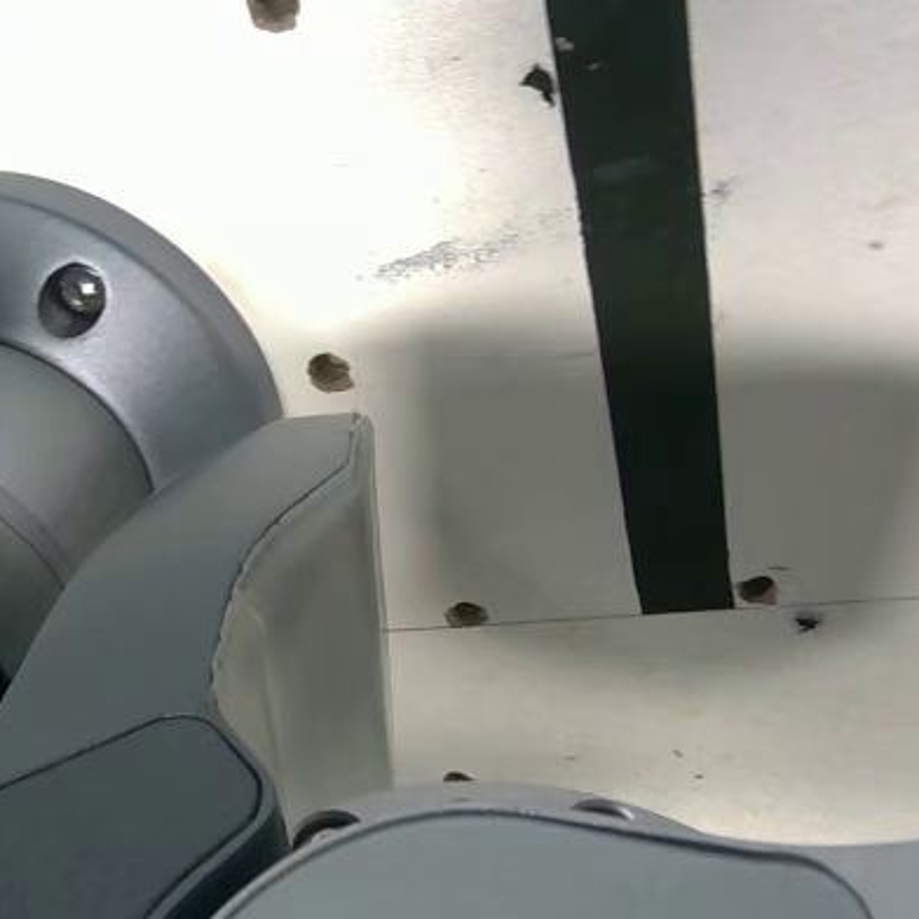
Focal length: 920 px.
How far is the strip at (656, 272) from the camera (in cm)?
15.7
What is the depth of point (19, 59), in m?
0.156
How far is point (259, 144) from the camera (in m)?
0.158
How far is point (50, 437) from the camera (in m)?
0.156
